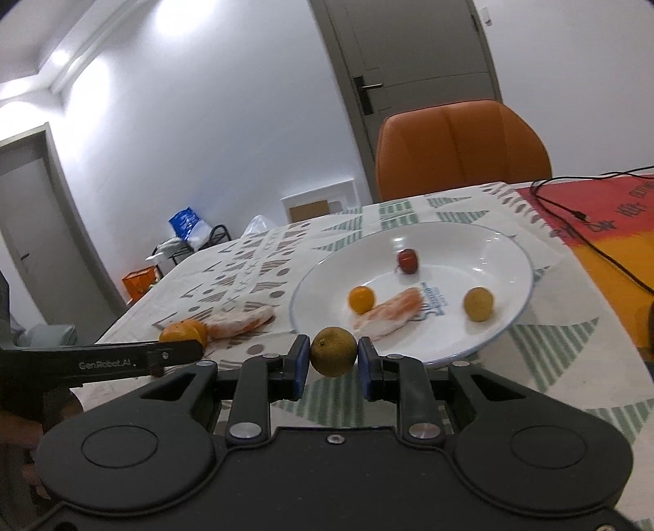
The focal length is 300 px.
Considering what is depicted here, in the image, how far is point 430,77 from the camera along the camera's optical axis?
4.459 feet

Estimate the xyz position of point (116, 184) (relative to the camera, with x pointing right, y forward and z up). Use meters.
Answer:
(-1.793, 1.941, 0.693)

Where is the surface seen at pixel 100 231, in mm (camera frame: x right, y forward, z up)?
(-2157, 2166, 352)

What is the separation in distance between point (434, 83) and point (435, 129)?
95.7 centimetres

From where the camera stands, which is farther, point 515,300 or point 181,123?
point 181,123

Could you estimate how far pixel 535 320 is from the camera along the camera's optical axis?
0.20 metres

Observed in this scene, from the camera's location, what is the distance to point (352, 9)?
1.22 metres

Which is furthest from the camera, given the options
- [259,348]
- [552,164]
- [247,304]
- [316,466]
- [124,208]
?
[124,208]

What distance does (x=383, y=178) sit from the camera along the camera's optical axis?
69.8 centimetres

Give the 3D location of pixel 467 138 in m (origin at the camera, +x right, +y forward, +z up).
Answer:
(0.349, 0.707, 0.350)

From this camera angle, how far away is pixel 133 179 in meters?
1.90

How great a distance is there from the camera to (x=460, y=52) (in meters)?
1.25

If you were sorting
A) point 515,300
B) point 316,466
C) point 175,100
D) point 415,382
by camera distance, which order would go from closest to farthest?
point 316,466 < point 415,382 < point 515,300 < point 175,100

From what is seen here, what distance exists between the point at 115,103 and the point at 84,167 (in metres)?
0.72

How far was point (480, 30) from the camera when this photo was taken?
1139mm

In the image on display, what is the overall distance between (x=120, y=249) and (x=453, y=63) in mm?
2913

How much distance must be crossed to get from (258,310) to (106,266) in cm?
279.4

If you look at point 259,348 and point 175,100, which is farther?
point 175,100

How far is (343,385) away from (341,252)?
15.5 cm

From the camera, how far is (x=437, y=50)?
127.0 cm

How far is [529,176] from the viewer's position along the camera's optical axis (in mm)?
647

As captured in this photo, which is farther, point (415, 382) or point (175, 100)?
point (175, 100)

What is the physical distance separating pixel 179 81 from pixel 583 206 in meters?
2.14
